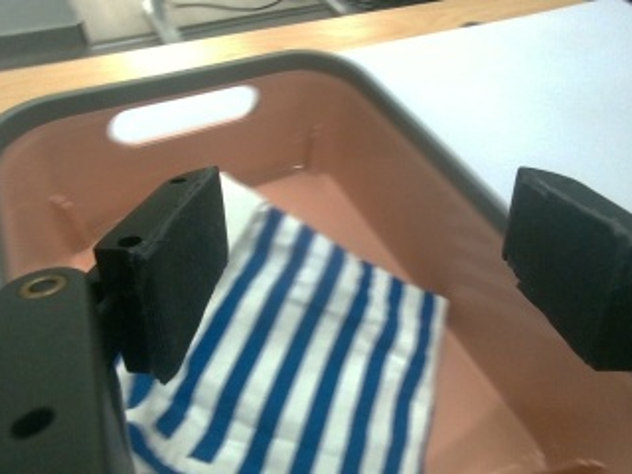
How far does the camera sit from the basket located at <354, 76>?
246 millimetres.
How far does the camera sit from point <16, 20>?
1502 millimetres.
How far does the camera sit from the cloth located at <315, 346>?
202 millimetres.
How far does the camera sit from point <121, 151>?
239 millimetres.
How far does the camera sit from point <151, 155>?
249 millimetres.
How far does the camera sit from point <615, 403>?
162 millimetres.
